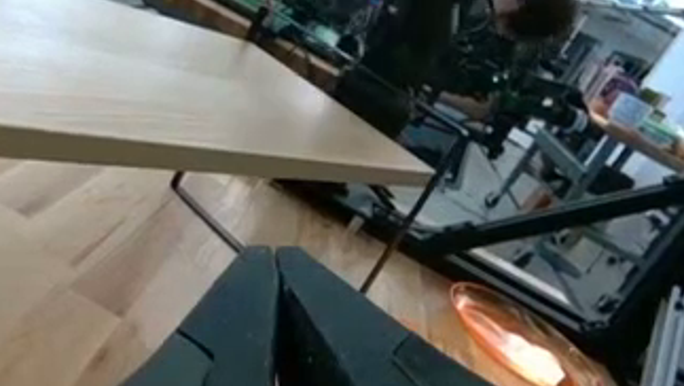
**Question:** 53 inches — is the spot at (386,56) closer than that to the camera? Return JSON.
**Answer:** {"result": true}

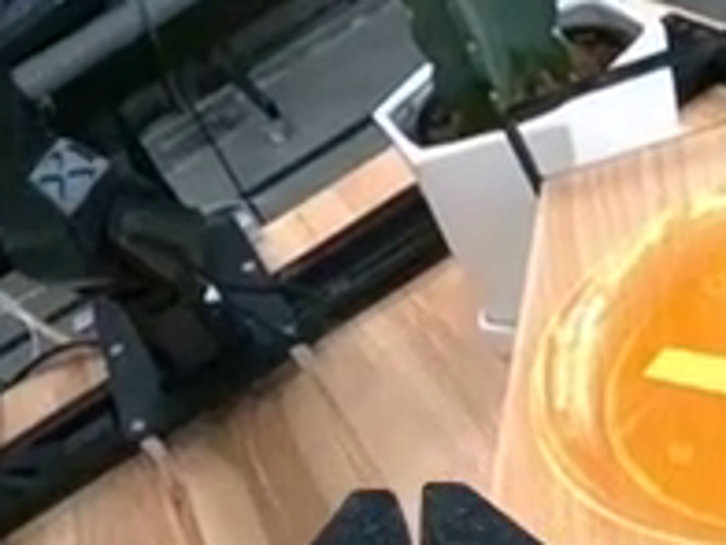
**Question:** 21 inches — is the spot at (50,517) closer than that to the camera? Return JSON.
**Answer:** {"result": false}

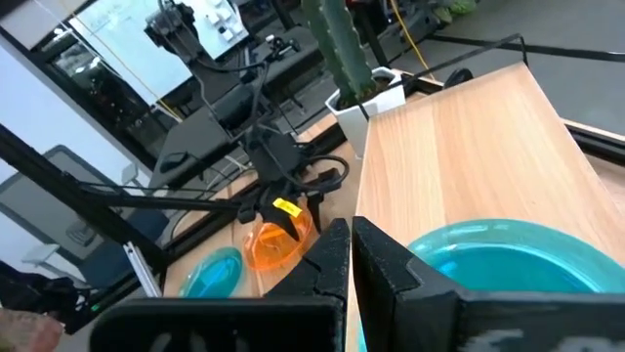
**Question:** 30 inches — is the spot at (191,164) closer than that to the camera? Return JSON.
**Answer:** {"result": false}

